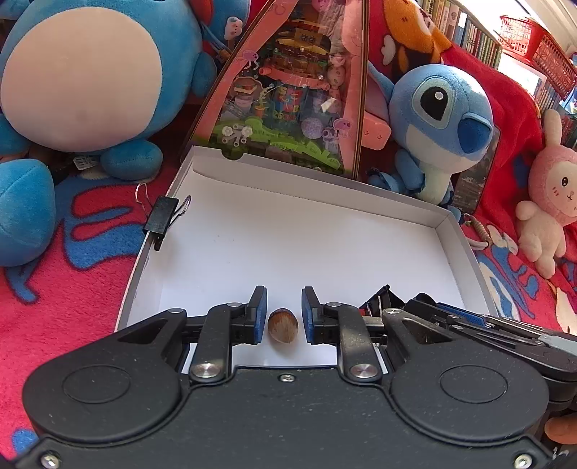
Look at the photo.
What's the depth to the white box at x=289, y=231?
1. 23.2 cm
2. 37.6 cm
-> 1
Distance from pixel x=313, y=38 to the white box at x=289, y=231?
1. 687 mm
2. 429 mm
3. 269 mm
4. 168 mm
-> 4
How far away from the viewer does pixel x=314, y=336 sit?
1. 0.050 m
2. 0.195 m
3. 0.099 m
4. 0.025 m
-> 3
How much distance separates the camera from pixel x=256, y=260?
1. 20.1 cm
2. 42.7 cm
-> 1
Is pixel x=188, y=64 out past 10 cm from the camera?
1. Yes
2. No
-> 1
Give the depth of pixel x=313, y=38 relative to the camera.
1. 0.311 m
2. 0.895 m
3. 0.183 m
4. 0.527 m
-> 3
